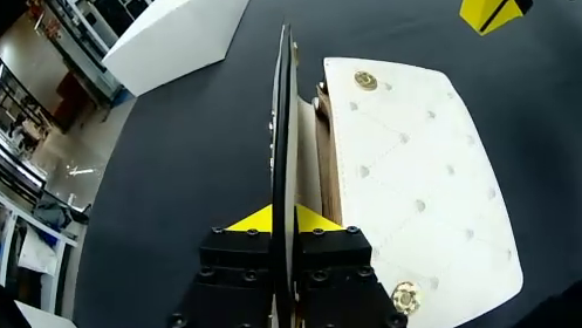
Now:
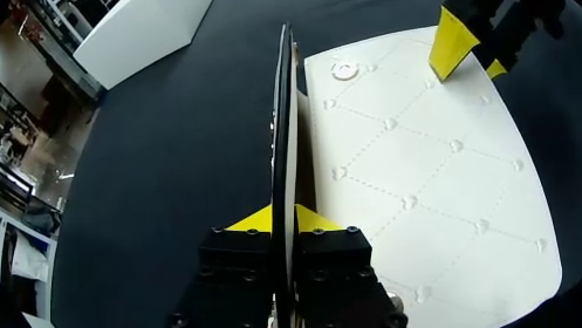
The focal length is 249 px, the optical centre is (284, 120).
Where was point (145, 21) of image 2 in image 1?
[180, 33]
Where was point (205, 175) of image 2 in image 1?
[248, 187]
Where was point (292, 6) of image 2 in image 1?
[324, 29]
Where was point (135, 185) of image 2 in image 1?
[172, 193]
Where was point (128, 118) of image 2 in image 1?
[160, 127]
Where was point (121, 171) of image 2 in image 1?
[156, 178]
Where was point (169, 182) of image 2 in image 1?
[210, 192]
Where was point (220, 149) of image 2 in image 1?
[262, 164]
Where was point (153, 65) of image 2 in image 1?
[185, 75]
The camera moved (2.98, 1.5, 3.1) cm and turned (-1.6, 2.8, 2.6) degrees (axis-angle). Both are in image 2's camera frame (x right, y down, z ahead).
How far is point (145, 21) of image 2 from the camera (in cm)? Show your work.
In image 1: (180, 33)
Lens distortion: too large to triangulate
Estimated depth ≈ 39.8 cm
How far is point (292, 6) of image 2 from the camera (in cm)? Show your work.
In image 1: (324, 29)
Lens distortion: too large to triangulate
Estimated depth ≈ 38.5 cm
